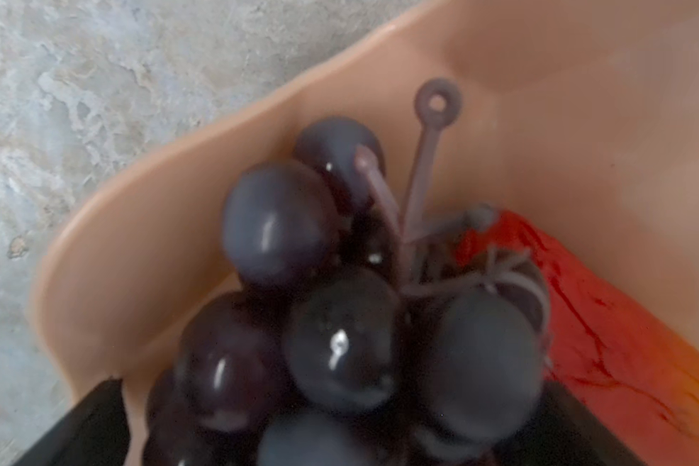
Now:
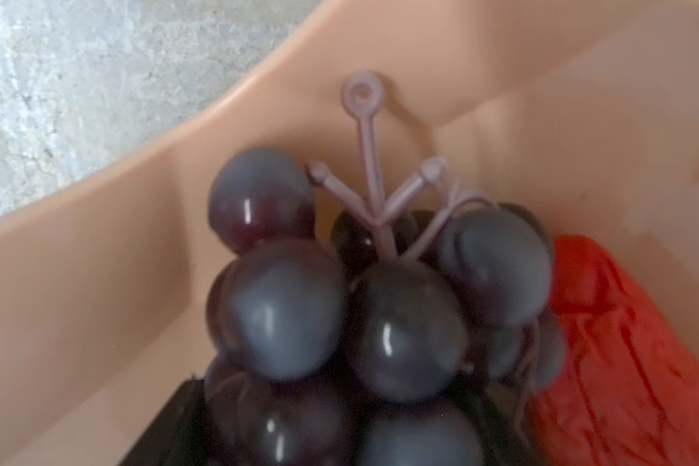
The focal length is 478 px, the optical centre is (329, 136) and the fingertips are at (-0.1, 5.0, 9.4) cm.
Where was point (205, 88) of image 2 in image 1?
[307, 31]
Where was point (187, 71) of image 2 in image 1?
[293, 11]
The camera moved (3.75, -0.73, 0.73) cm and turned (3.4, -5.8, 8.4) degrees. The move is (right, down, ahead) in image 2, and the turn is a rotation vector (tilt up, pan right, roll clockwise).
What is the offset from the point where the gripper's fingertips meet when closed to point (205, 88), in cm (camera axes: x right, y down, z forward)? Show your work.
Match in image 1: (307, 31)
Lens distortion: small
With the camera's turn undone = (307, 31) rotated by (-3.4, 5.8, -8.4) degrees = (342, 61)
Shift in x = 342 − 205 = 137 px
Pixels from centre = 342 − 329 = 13 px
Depth = (focal length × move right − pixels from centre × move ahead) / shift = (478 × 3.75 − 13 × 0.73) / 137 = (1792.5 − 9.49) / 137 = 1783.01 / 137 = 13.0 cm
Right of the camera = (x − centre x) × depth / focal length = (205 − 329) × 13.0 / 478 = -3.4 cm
Down from the camera = (y − centre y) × depth / focal length = (88 − 136) × 13.0 / 478 = -1.3 cm
Offset = (right, down, depth) − fingertips = (-3.4, -1.3, 13.0) − (-0.1, 5.0, 9.4) = (-3.3, -6.3, 3.6) cm
Is that point where the fingertips would close? no
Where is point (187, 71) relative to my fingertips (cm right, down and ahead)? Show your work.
Match in image 1: (293, 11)
Lens distortion: small
With the camera's turn undone = (293, 11) rotated by (-3.4, 5.8, -8.4) degrees = (326, 44)
Shift in x = 326 − 187 = 139 px
Pixels from centre = 326 − 329 = -3 px
Depth = (focal length × move right − pixels from centre × move ahead) / shift = (478 × 3.75 − (-3) × 0.73) / 139 = (1792.5 − (-2.19)) / 139 = 1794.69 / 139 = 12.9 cm
Right of the camera ≈ -3.8 cm
Down from the camera ≈ -1.6 cm
Offset = (right, down, depth) − fingertips = (-3.8, -1.6, 12.9) − (-0.1, 5.0, 9.4) = (-3.7, -6.6, 3.5) cm
Is that point where the fingertips would close? no
